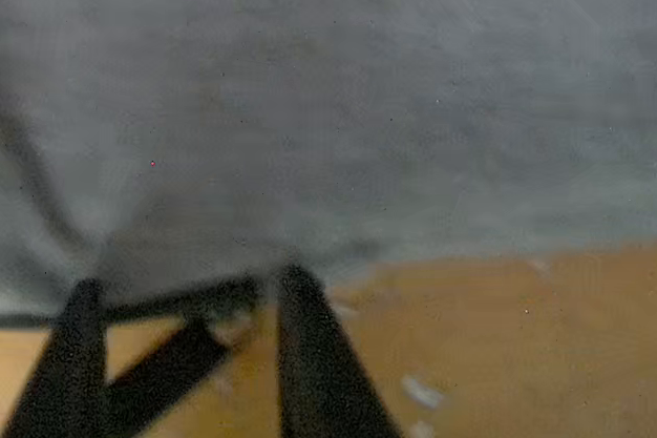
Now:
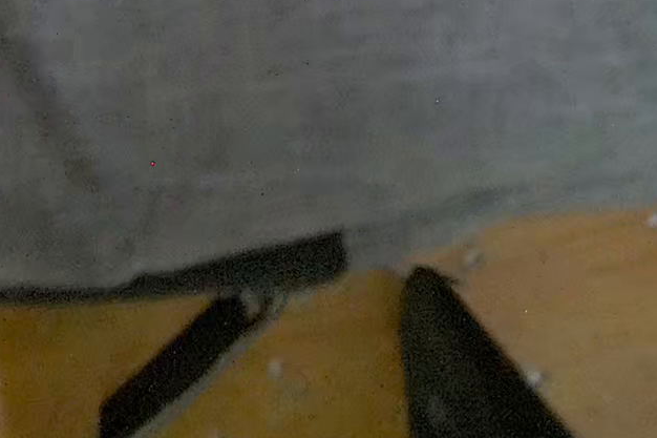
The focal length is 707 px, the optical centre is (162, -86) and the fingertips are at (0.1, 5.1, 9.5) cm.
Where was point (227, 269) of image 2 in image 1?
[167, 302]
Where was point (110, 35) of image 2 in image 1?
[80, 117]
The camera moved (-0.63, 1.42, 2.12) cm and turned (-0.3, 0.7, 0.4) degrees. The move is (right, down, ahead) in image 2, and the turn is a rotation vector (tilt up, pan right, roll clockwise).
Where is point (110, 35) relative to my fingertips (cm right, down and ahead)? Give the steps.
In image 1: (80, 117)
Lens distortion: small, but non-square pixels can throw off triangulation
Depth by eye ≈ 8.2 cm
Right of the camera = (x - centre x) × depth / focal length = (110 - 162) × 8.2 / 707 = -0.6 cm
Down from the camera = (y - centre y) × depth / focal length = (35 - (-86)) × 8.2 / 707 = 1.4 cm
Offset = (right, down, depth) - fingertips = (-0.6, 1.4, 8.2) - (0.1, 5.1, 9.5) = (-0.7, -3.7, -1.3) cm
Would the fingertips close on that exact spot? no
